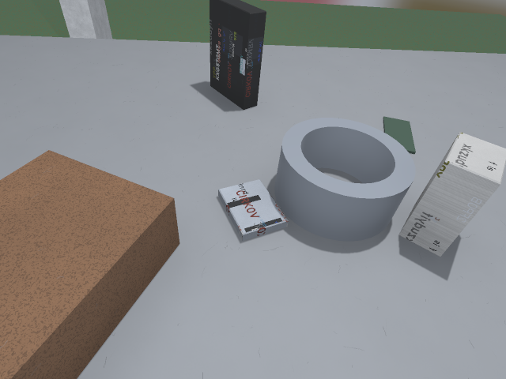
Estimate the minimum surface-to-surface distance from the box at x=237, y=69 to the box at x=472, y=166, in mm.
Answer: Around 215 mm.
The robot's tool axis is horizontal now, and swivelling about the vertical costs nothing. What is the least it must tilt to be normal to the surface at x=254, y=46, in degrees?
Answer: Around 0°.
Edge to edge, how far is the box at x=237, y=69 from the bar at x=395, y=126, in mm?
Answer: Around 157 mm.
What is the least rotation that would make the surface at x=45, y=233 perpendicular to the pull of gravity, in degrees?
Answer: Around 0°.
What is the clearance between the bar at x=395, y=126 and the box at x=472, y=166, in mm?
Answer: Around 83 mm.
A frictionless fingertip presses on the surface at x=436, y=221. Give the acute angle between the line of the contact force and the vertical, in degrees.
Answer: Around 90°.
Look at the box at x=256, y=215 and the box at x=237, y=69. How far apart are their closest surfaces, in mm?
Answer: Around 136 mm.
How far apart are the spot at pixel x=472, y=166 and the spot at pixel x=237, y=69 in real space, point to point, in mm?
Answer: Around 258 mm.
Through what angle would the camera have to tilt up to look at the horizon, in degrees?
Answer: Around 43°.
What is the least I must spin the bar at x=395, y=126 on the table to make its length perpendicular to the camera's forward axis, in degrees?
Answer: Around 75°.
